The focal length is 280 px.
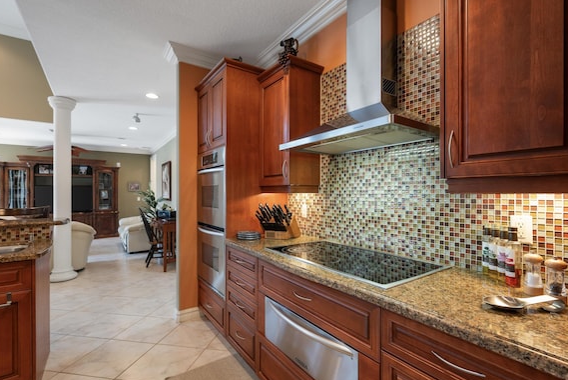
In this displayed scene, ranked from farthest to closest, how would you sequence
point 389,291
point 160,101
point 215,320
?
point 160,101
point 215,320
point 389,291

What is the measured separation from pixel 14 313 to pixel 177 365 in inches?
42.9

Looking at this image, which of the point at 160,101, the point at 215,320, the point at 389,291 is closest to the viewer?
the point at 389,291

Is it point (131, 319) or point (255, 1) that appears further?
point (131, 319)

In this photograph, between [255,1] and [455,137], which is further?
[255,1]

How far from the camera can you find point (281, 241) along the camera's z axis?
7.42 feet

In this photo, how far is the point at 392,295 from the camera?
104 cm

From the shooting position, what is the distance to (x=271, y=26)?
8.14 ft

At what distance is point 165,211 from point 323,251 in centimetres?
415

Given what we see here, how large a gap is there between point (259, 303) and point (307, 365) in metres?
0.56

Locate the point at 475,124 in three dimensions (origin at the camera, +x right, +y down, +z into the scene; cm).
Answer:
(73, -25, 107)

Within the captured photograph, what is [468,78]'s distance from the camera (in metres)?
1.09

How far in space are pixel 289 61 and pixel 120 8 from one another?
1.39 metres

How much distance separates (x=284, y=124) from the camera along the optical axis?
226 centimetres

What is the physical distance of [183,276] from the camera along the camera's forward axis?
2864 mm

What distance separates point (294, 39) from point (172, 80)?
2.05 meters

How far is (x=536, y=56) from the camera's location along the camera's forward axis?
92 cm

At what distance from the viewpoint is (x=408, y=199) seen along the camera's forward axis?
5.45ft

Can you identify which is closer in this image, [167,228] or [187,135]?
[187,135]

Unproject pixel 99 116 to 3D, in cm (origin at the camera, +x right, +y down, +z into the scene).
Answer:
(-347, -137, 544)

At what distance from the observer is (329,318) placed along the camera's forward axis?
1.30m

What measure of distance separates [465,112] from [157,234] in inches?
218

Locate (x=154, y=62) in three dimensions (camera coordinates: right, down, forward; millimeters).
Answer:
(-1422, -1395, 3182)
